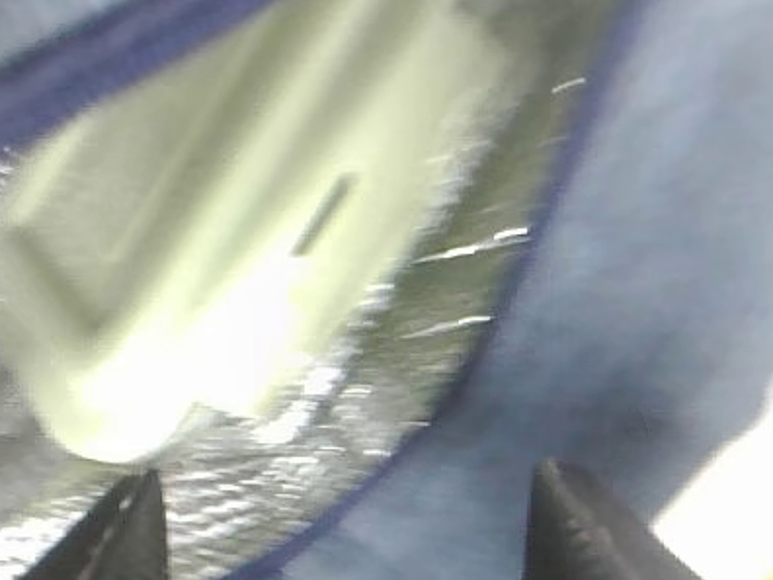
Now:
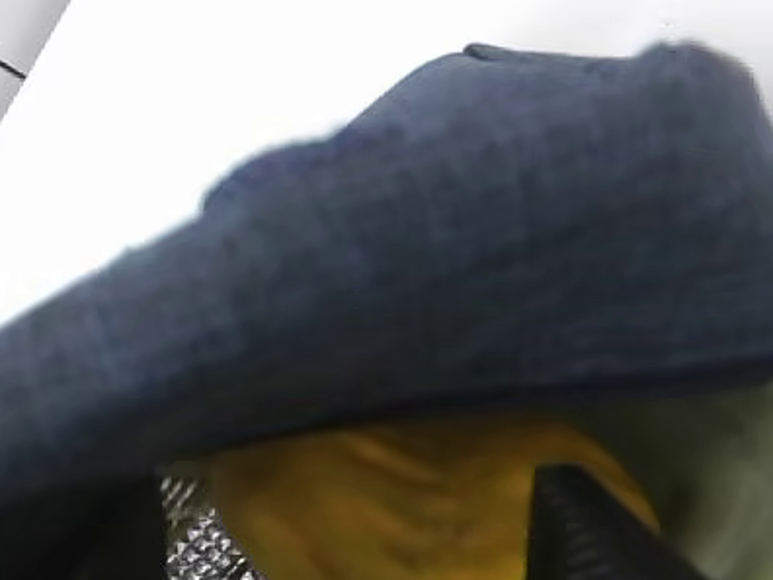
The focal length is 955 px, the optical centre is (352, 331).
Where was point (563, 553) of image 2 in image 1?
on the gripper
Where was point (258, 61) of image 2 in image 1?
out of view
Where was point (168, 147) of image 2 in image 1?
out of view
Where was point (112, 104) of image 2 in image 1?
out of view
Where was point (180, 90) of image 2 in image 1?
out of view
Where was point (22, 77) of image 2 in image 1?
out of view
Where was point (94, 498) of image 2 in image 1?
on the gripper
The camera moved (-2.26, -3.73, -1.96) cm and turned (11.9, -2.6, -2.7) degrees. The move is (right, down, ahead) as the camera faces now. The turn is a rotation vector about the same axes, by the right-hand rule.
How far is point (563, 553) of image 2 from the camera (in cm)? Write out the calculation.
Same point in image 1: it moves with the camera, so can't triangulate
Depth ≈ 10.3 cm
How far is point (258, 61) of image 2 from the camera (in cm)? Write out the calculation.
Same point in image 1: out of view, so can't triangulate
Depth ≈ 50.1 cm
